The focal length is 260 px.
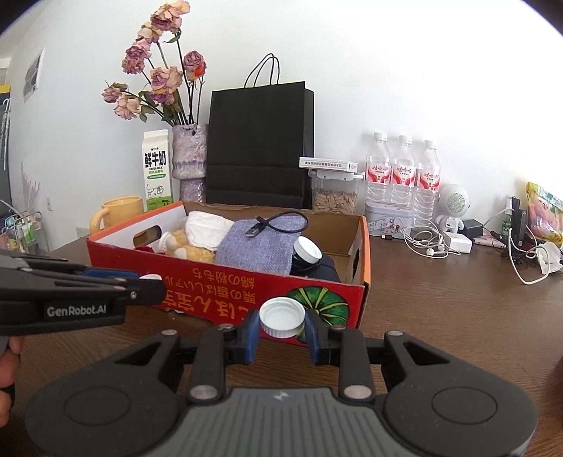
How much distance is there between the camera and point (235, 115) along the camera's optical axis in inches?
21.82

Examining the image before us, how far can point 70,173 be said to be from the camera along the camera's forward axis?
97.3cm

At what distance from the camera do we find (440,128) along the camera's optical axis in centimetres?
50.6

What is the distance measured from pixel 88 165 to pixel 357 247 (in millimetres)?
1216

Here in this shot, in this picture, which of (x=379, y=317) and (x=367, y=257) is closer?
(x=367, y=257)

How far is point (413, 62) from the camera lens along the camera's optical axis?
18.15 inches

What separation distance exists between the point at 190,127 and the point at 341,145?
1.261ft

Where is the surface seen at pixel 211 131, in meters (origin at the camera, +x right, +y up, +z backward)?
(-0.174, 0.304, -0.582)

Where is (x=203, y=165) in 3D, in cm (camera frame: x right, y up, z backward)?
(-20.3, 22.7, -62.7)

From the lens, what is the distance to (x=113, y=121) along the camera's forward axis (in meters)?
0.787

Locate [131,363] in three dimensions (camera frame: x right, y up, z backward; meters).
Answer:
(-0.048, -0.035, -0.069)

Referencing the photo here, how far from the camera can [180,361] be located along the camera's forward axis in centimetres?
8.4

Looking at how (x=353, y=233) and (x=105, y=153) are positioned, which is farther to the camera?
(x=105, y=153)

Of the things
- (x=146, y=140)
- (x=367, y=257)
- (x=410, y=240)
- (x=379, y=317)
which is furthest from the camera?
(x=146, y=140)

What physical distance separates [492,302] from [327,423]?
372 millimetres

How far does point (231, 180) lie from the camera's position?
610 millimetres

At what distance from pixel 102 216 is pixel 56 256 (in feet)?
0.440

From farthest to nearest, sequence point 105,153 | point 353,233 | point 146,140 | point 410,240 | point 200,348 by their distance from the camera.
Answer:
point 105,153
point 146,140
point 410,240
point 353,233
point 200,348

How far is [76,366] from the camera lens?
0.541 ft

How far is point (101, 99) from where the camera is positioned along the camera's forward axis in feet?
2.517

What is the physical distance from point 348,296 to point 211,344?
0.131 meters

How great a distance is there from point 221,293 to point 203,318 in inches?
1.69
